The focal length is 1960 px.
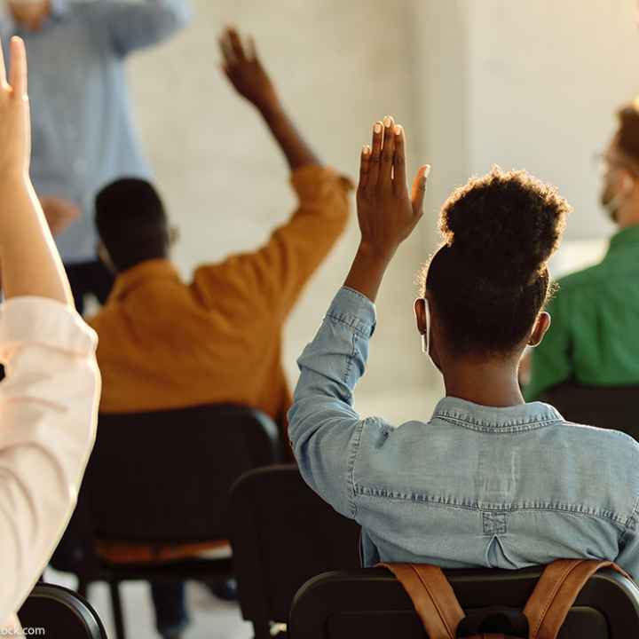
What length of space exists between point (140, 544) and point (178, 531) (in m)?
0.13

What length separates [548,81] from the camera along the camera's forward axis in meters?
7.35

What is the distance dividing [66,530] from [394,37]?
434cm

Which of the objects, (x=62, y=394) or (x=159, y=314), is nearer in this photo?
(x=62, y=394)

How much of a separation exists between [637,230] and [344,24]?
3.92 meters

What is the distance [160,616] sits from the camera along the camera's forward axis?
4838mm

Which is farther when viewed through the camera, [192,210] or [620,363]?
[192,210]

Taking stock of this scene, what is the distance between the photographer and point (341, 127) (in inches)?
314

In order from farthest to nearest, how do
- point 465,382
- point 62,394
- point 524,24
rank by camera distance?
1. point 524,24
2. point 465,382
3. point 62,394

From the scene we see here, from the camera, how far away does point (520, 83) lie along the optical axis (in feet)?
24.1

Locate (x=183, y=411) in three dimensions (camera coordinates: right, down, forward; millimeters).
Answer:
(-249, 168, 3589)

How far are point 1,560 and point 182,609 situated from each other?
377 cm

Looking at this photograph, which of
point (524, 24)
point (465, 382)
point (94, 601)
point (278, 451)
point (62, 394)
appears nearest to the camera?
point (62, 394)

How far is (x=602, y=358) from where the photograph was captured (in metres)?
4.06

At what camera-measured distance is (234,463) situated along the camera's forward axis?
3663 mm

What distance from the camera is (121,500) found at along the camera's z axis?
3767 mm

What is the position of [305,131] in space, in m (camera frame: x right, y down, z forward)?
(-0.06, -0.76, 7.90)

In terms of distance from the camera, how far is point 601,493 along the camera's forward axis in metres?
1.86

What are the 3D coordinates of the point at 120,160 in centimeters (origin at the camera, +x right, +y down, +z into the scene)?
(-61, -49, 604)

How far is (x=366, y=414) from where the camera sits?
836 centimetres

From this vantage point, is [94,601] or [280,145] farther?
[94,601]

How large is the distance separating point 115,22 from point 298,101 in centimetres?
212

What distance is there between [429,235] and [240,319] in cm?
443
